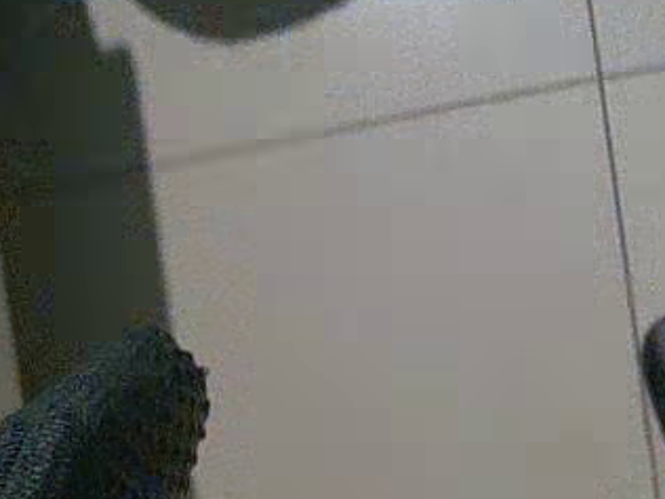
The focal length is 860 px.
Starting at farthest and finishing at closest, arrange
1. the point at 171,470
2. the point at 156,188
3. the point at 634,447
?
the point at 156,188, the point at 634,447, the point at 171,470

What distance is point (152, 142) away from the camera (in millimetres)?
795

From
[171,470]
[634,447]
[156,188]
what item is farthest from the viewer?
[156,188]

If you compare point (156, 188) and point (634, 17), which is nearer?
point (634, 17)

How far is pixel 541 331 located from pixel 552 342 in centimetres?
1.2

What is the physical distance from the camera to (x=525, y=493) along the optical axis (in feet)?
2.234

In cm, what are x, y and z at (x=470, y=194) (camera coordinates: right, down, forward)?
(11.3, -4.4, 69.7)

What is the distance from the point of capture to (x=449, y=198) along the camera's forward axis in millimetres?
702

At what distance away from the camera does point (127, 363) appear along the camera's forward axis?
0.094m

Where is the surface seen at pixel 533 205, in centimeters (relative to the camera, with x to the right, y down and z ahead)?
(16.1, -3.5, 68.0)

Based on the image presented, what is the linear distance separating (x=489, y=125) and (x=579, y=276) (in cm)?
14.1

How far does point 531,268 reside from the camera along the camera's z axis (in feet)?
2.231

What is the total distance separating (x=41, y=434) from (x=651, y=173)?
63.8cm

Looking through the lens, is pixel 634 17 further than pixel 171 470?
Yes

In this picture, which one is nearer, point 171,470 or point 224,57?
point 171,470

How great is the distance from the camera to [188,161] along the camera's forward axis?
78.2 centimetres

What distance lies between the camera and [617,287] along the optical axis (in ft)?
2.158

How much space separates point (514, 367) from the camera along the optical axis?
685mm

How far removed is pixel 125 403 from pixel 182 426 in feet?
0.042

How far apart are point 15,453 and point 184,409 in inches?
1.01

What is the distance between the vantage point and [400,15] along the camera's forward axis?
0.714 meters

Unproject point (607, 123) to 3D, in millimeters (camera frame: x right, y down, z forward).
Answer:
(214, -98, 661)

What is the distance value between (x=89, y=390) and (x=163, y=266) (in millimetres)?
718
